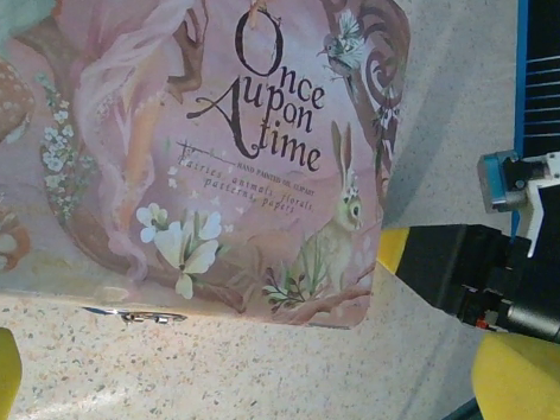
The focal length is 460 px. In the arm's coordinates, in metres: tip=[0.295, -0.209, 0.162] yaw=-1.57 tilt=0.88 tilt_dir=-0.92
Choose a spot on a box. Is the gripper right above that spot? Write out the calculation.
Box: pixel (128, 108)
Going straight down, the gripper lands at: (96, 297)
Gap right in the picture ~ 0.010 m
Gap up in the picture ~ 0.059 m
Picture right, in the arm's axes = (cos(yaw), sin(yaw)) = (cos(-1.57), sin(-1.57)) = (0.001, -1.000)
Picture up, in the arm's axes = (-sin(yaw), cos(yaw)) = (1.000, 0.001)
Move = gap right * picture right + gap up * picture up = 0.010 * (0.001, -1.000) + 0.059 * (1.000, 0.001) = (0.059, -0.010) m
Target = tip + move = (0.295, -0.209) + (0.059, -0.010) = (0.354, -0.219) m
Distance to move = sqrt(0.059**2 + (-0.010)**2) = 0.060 m
Lined up (within 0.02 m)? 0.060 >= 0.02, so no
